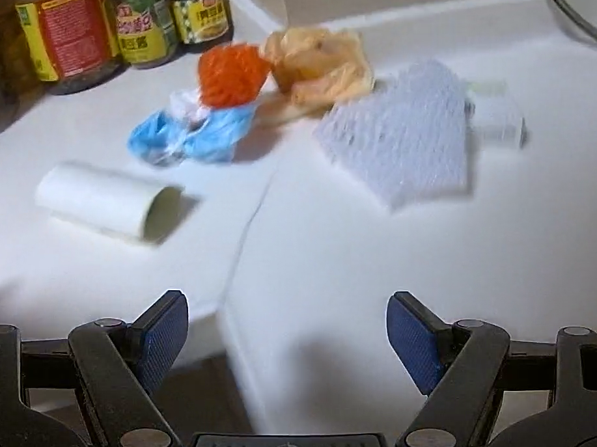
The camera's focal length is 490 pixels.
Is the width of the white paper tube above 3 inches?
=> Nope
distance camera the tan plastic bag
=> Approx. 14 inches
